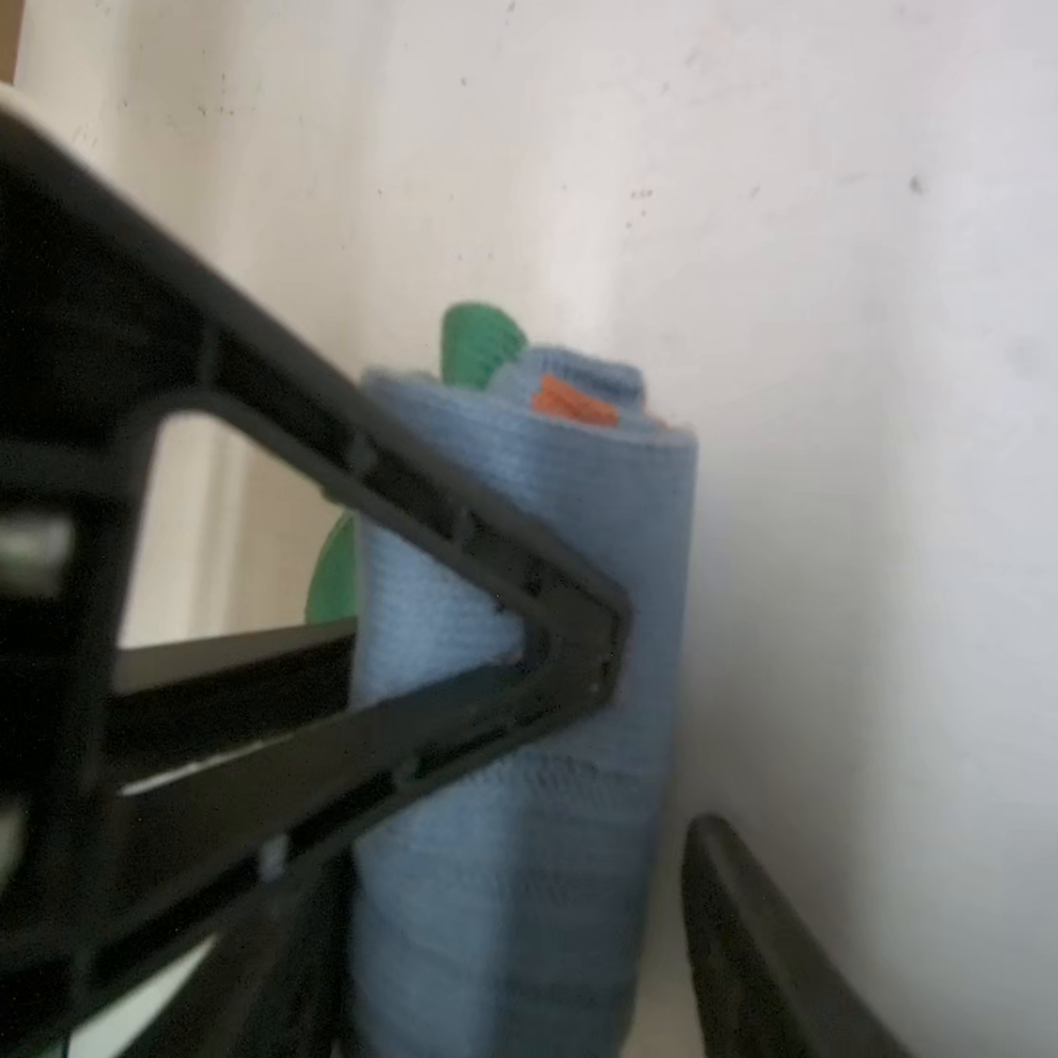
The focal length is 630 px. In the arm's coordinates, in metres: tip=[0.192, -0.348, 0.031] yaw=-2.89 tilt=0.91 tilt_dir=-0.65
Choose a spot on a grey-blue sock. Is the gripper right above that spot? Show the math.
Grey-blue sock: pixel (496, 838)
Where the gripper would land: (515, 857)
Error right in the image ≈ 0.009 m, ignoring height (the point only appears left of the landing spot because of the viewpoint)
Error up in the image ≈ 0.008 m
Image right, in the arm's axes = (cos(yaw), sin(yaw)) = (cos(-2.89), sin(-2.89)) = (-0.969, -0.249)
Image up, in the arm's axes = (-sin(yaw), cos(yaw)) = (0.249, -0.969)
Move = error right · image right + error up · image up = 0.009 · (-0.969, -0.249) + 0.008 · (0.249, -0.969) = (-0.007, -0.010) m
New position = tip + move = (0.192, -0.348) + (-0.007, -0.010) = (0.185, -0.358) m
Distance to move = √((-0.007)² + (-0.010)²) = 0.012 m
Lined up (within 0.02 m)? 0.012 < 0.02, so yes
